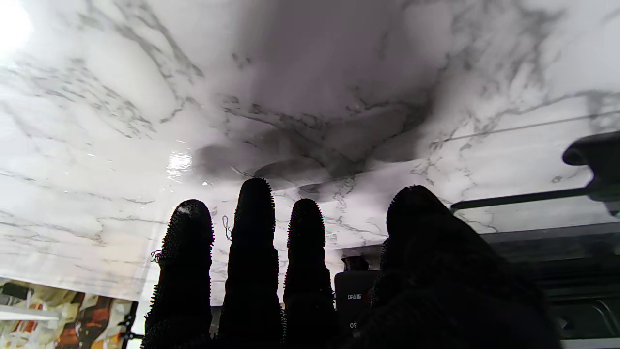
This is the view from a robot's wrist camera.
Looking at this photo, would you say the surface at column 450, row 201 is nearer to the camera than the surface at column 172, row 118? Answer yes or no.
no
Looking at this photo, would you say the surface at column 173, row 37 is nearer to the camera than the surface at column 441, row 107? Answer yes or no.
yes
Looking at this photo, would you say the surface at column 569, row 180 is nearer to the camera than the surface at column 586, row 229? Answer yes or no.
yes
